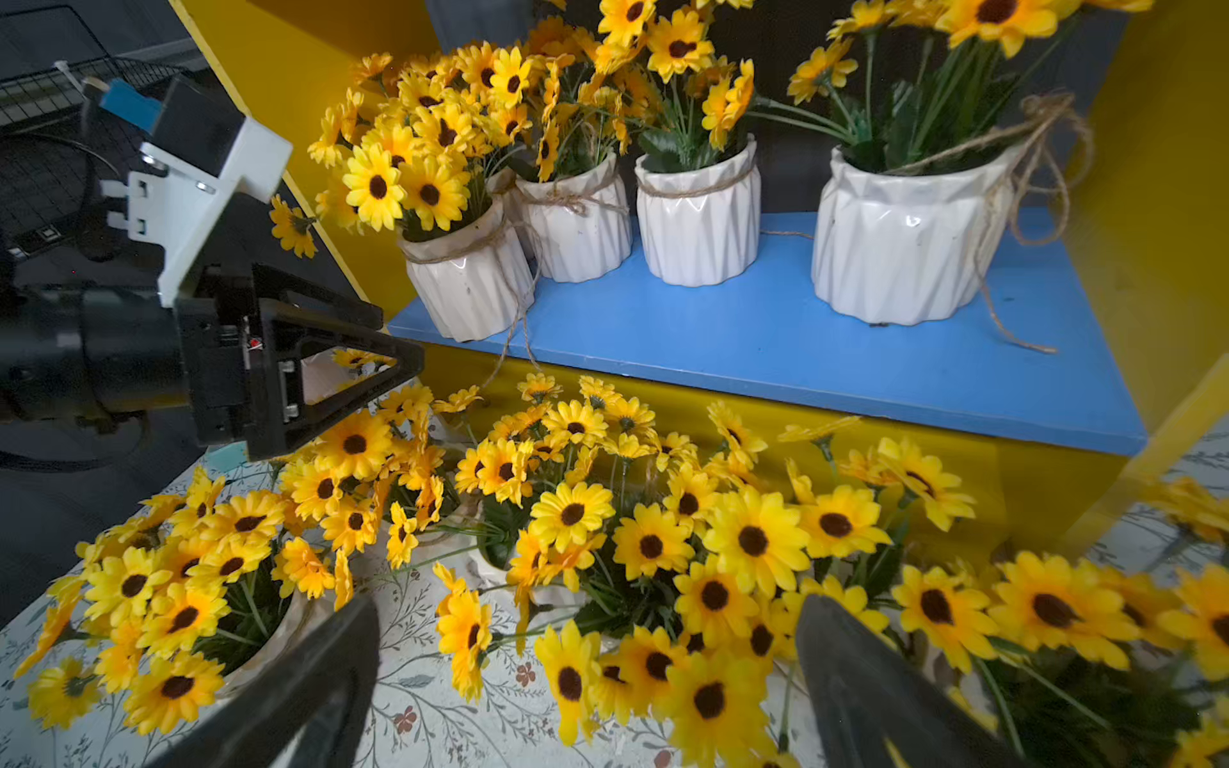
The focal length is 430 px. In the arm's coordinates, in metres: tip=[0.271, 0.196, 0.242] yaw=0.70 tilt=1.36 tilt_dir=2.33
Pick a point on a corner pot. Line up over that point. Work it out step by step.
Corner pot: pixel (466, 279)
Where the gripper would land: (659, 751)
Offset right in the picture ~ -0.109 m
Offset up in the picture ~ 0.249 m
Picture right, in the arm's axes = (cos(yaw), sin(yaw)) = (cos(0.70), sin(0.70)) = (0.765, 0.644)
Picture up, in the arm's axes = (-sin(yaw), cos(yaw)) = (-0.644, 0.765)
Move = offset right * picture right + offset up * picture up = -0.109 * (0.765, 0.644) + 0.249 * (-0.644, 0.765) = (-0.244, 0.120) m
New position = tip + move = (0.271, 0.196) + (-0.244, 0.120) = (0.027, 0.316) m
Length of the move = sqrt((-0.244)**2 + 0.120**2) = 0.272 m
Lined up before moving (within 0.02 m)? 0.272 >= 0.02, so no
